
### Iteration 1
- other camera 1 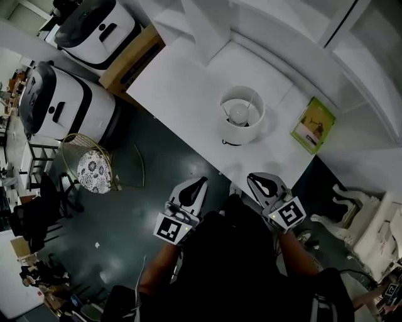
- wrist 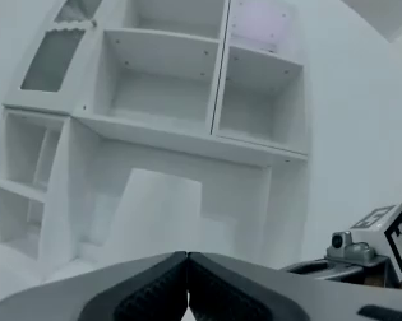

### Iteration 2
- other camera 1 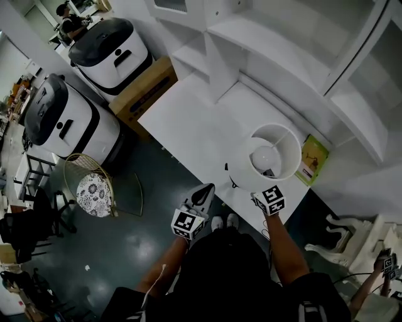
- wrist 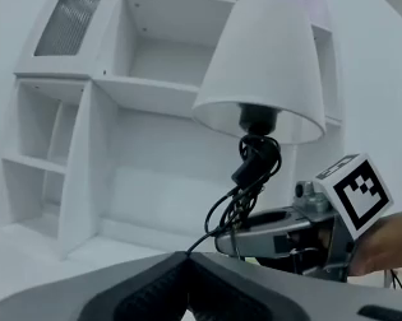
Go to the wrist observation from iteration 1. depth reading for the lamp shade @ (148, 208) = 23.4 cm
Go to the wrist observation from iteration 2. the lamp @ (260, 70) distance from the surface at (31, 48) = 68.8 cm
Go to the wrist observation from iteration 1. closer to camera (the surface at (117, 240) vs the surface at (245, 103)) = The surface at (117, 240)
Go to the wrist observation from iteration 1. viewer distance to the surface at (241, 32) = 81.7 cm
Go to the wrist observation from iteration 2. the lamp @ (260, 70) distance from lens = 16.6 cm
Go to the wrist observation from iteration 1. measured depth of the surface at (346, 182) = 80.1 cm
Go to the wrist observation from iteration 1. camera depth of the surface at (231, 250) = 71.0 cm
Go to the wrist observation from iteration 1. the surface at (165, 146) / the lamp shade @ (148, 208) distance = 45.9 cm
